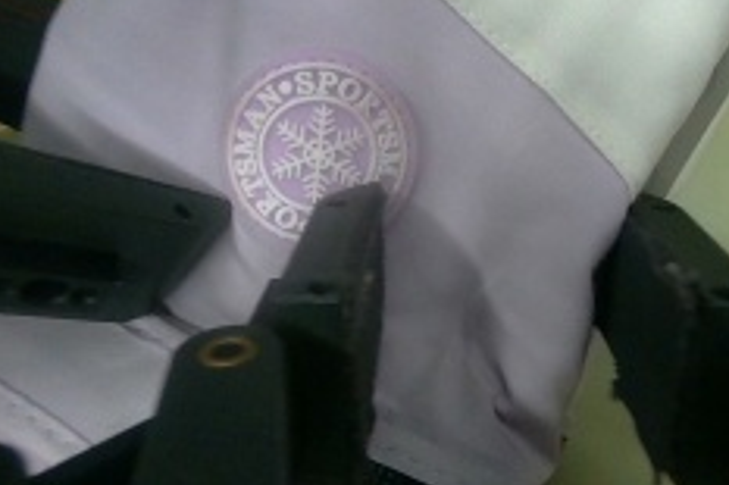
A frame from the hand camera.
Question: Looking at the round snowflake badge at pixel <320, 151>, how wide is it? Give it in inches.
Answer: 1.0 inches

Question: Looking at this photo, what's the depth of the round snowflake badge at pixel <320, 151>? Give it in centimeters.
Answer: 9.2 centimeters

